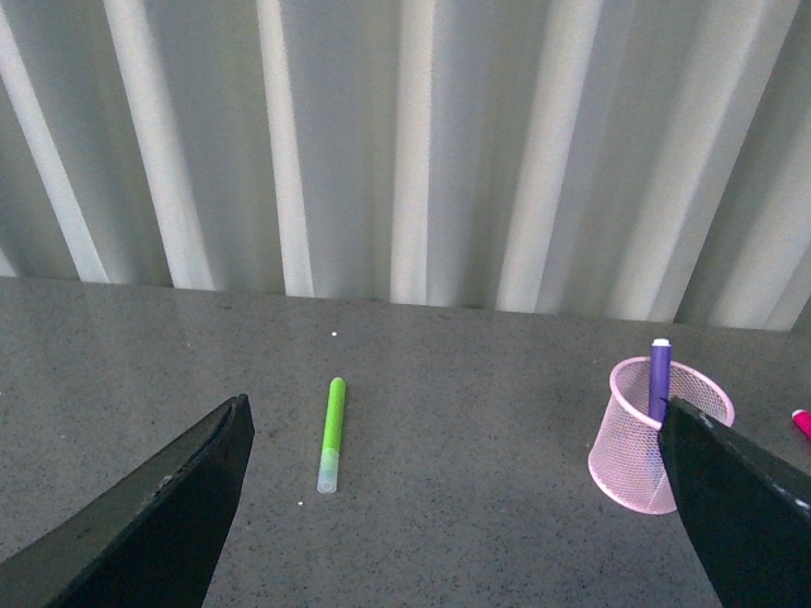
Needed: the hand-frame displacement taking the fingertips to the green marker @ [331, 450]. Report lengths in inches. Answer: 2.8 left; 9.9 down; 9.5 forward
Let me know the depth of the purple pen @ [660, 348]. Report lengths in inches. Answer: 16.2
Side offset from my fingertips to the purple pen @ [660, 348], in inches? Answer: 7.9 right
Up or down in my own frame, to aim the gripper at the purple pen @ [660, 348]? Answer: down
